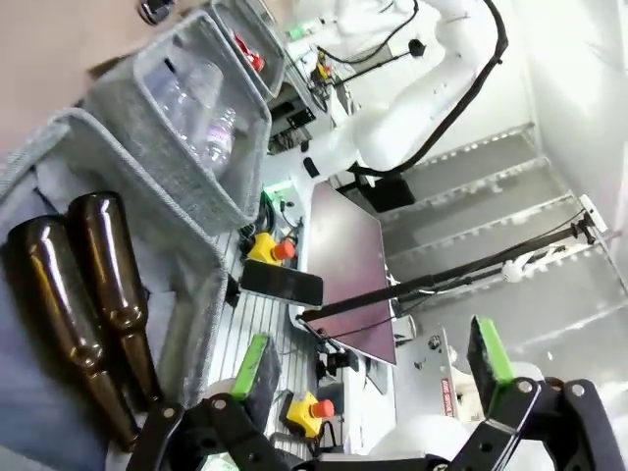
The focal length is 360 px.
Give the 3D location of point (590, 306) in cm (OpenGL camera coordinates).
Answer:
(225.5, -53.9, -225.4)

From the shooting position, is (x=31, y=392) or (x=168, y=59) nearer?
(x=31, y=392)

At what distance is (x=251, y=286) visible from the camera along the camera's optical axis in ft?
2.092

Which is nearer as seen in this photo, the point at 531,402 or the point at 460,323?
the point at 531,402

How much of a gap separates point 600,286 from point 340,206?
259.6 cm

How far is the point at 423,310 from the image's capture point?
300.6cm

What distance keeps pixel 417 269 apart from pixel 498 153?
155.3cm

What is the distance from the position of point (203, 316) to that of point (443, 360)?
0.908 meters

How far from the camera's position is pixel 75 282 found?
22.1 centimetres

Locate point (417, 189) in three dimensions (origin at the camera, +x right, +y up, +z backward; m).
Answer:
(1.078, 0.533, -3.595)

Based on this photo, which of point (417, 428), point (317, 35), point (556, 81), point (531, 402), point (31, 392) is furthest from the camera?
point (556, 81)

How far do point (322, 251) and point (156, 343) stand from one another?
717 mm

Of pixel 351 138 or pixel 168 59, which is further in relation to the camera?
pixel 351 138

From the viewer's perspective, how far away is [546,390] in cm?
8.3

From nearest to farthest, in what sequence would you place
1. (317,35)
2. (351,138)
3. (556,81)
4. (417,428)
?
(417,428), (351,138), (317,35), (556,81)

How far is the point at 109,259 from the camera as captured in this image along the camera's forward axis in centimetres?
25.6

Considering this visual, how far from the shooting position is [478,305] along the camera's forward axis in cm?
278.4

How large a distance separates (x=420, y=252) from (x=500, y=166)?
1265 millimetres

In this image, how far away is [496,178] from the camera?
10.513ft

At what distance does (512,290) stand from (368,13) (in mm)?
2405

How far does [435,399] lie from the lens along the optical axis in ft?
3.139

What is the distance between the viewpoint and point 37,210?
24.0 cm

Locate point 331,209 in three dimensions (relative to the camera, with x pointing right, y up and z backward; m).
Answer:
(0.055, 0.102, -1.160)
